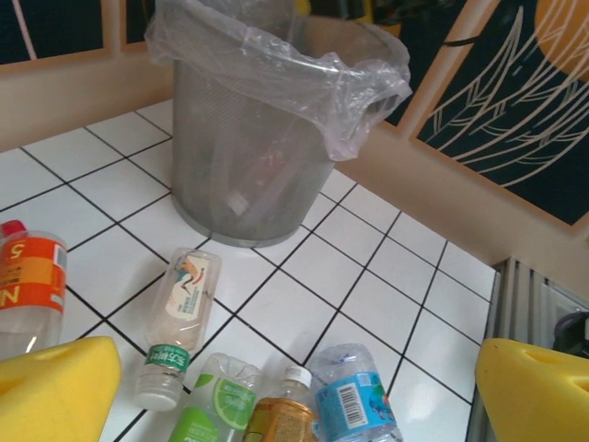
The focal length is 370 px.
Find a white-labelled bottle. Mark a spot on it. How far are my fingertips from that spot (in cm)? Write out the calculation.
Where the fingertips would meet: at (298, 355), depth ≈ 9.4 cm
White-labelled bottle: at (177, 319), depth ≈ 35.3 cm
Ahead = object depth − fingertip depth = 35.3 − 9.4 = 25.9 cm
Right of the fingertips ≈ -11.4 cm
Down from the fingertips ≈ 6.0 cm
Total distance = √(ahead² + right² + down²) = √(25.9² + (-11.4)² + 6.0²) = 28.9 cm
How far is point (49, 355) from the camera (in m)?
0.079
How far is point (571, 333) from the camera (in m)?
0.410
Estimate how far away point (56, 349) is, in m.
0.083
